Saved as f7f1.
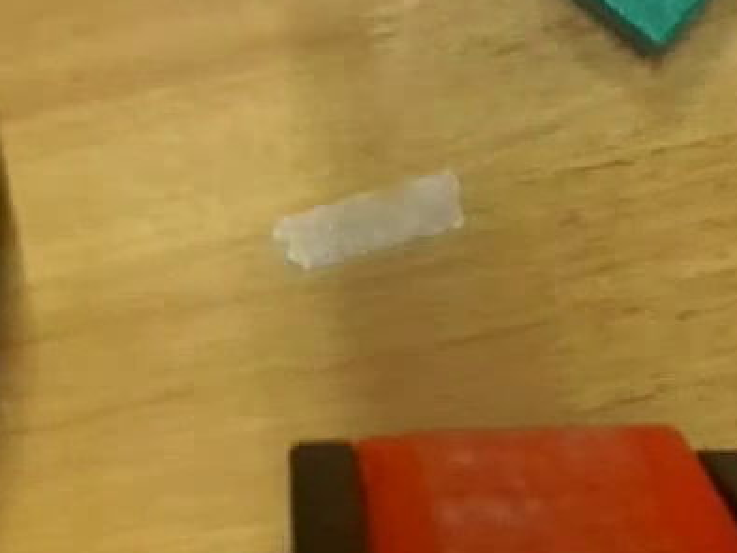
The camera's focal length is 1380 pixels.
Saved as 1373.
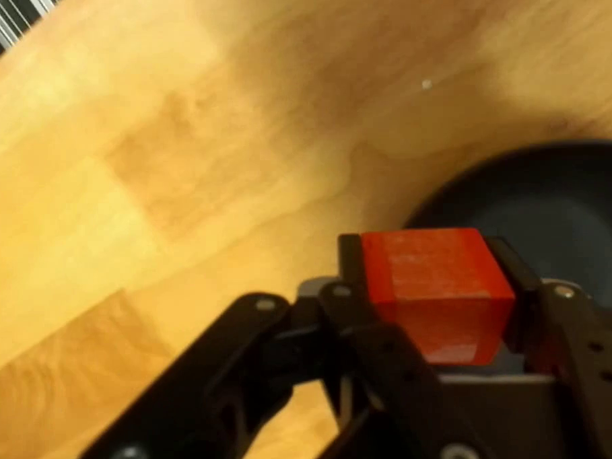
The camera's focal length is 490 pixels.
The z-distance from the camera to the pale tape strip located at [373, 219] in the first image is 30.1 cm.
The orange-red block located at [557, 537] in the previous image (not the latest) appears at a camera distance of 13.9 cm.
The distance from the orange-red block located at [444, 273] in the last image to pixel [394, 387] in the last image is 5.8 cm.
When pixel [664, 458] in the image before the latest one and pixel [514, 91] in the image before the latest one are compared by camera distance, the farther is pixel [514, 91] in the image before the latest one.
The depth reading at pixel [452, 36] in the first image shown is 29.8 cm.
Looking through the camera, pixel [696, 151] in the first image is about 29.5 cm away.
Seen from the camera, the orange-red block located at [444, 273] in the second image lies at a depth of 13.5 cm.
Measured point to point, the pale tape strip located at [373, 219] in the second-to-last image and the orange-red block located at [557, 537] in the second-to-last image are 16.7 cm apart.
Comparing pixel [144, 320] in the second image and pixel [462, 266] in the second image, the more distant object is pixel [144, 320] in the second image.
